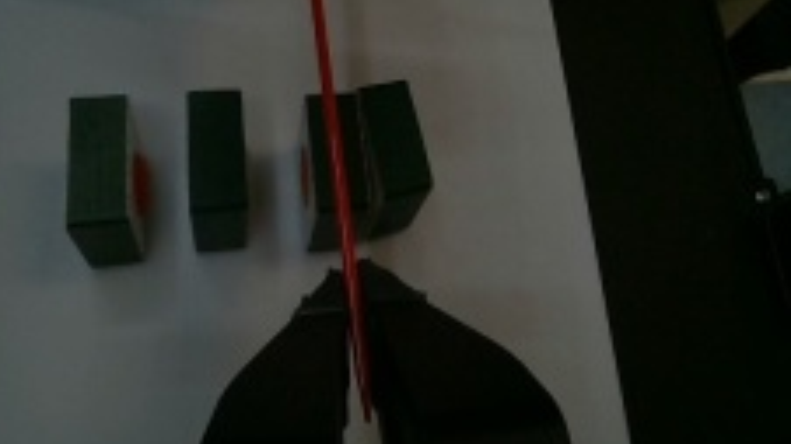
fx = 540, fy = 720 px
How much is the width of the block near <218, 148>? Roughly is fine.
2 centimetres
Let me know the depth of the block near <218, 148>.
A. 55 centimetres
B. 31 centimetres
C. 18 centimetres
C. 18 centimetres
